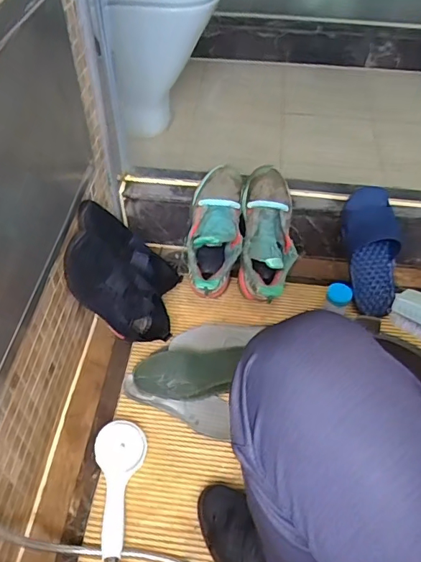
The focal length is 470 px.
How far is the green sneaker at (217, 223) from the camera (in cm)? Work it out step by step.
Opposite edges: (216, 167), (214, 297)
Physical span across the line of sight ≈ 27.2 cm
Span in the image = sqrt((216 - 214)^2 + (297 - 167)^2) = 130 px
Distance from the camera = focal length * physical span / span in the image = 470 * 27.2 / 130 = 98.3 cm
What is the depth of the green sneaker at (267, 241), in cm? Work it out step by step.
Opposite edges: (272, 166), (266, 301)
Physical span across the line of sight ≈ 27.8 cm
Span in the image = sqrt((272 - 266)^2 + (301 - 166)^2) = 135 px
Distance from the camera = focal length * physical span / span in the image = 470 * 27.8 / 135 = 96.8 cm
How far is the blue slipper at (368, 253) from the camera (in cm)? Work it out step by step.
Opposite edges: (371, 186), (371, 316)
Physical span across the line of sight ≈ 27.6 cm
Span in the image = 316 - 186 = 130 px
Distance from the camera = focal length * physical span / span in the image = 470 * 27.6 / 130 = 99.8 cm
